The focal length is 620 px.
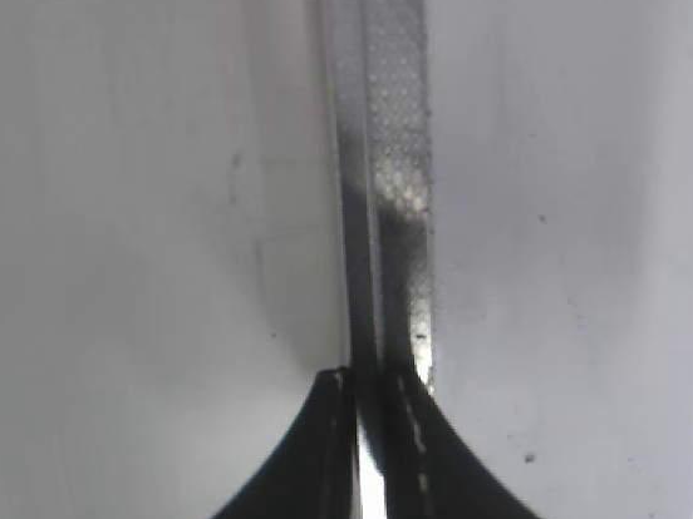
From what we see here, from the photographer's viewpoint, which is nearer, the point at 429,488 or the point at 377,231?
the point at 429,488

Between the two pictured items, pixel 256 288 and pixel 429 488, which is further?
pixel 256 288

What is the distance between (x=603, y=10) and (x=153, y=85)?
7.6cm

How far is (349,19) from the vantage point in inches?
3.83

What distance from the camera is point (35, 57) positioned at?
0.340 ft

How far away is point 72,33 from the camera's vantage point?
0.10 metres

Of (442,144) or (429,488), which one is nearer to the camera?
(429,488)

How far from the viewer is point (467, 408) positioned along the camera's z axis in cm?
12.1

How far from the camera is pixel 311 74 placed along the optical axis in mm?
100

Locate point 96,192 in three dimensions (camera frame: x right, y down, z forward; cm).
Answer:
(-4.5, -1.2, 11.1)

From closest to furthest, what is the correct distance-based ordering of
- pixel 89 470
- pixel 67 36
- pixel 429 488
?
pixel 429 488 < pixel 67 36 < pixel 89 470

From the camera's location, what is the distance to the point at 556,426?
0.414ft

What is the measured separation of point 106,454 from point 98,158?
0.197 feet

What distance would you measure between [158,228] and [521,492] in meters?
0.09

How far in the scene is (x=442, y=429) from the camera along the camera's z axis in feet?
0.31

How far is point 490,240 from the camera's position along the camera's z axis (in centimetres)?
11.1

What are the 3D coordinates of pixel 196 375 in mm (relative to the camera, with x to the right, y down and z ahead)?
(-30, 23, 123)

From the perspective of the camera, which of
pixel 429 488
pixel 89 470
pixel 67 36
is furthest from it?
pixel 89 470

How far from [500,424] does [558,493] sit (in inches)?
1.02

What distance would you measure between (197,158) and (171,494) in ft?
0.23

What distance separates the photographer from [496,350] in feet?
0.39

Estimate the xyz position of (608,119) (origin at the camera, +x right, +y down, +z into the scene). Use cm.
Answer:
(4.6, -2.4, 10.8)

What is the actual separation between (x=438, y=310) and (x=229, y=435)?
51mm
